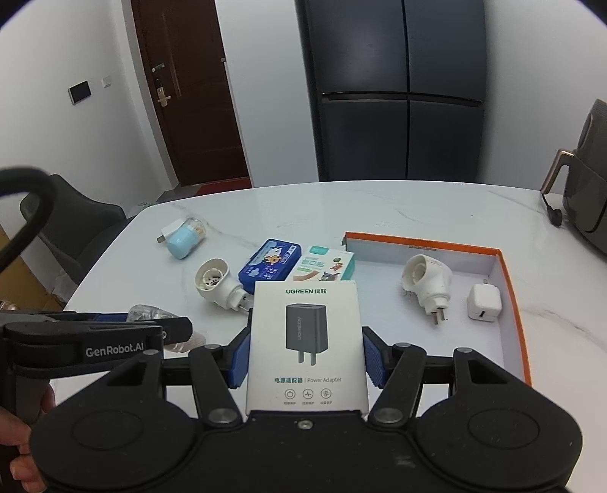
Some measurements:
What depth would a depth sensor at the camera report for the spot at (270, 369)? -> 11.4 centimeters.
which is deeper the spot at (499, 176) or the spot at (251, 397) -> The spot at (499, 176).
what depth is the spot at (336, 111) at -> 116.5 centimeters.
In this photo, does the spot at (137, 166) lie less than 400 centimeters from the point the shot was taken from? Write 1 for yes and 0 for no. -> 1
